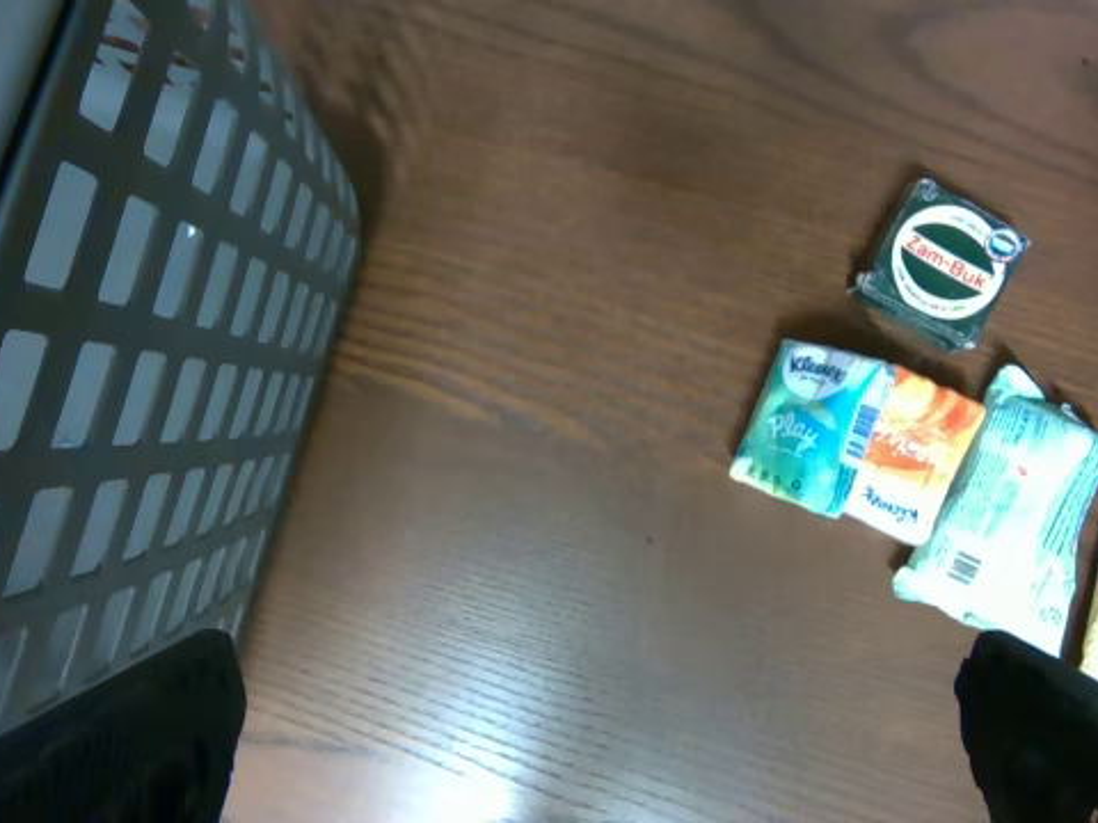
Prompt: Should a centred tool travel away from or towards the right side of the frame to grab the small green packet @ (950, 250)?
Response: towards

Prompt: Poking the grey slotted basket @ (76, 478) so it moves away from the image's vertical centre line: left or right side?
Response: right

